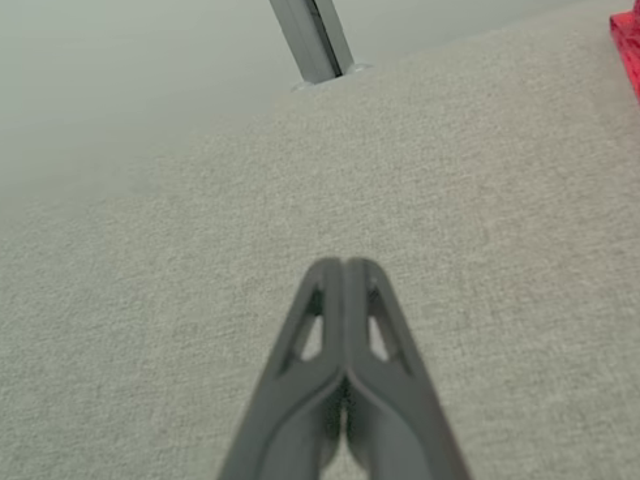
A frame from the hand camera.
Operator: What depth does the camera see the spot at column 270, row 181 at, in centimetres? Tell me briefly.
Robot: 34.6 centimetres from the camera.
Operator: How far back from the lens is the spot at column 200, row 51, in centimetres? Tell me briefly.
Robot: Close to 73.3 centimetres.
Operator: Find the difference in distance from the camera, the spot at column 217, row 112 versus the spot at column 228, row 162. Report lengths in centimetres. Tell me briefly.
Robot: The spot at column 217, row 112 sits 39.6 centimetres further back.
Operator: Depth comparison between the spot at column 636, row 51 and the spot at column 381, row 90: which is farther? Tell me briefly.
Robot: The spot at column 381, row 90 sits farther back.
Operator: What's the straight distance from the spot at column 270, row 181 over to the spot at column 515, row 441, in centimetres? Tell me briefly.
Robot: Close to 20.2 centimetres.
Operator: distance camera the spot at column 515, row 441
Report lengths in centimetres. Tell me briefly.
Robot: I'd estimate 18.8 centimetres.
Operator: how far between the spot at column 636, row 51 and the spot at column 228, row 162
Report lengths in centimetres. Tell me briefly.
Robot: roughly 23.0 centimetres
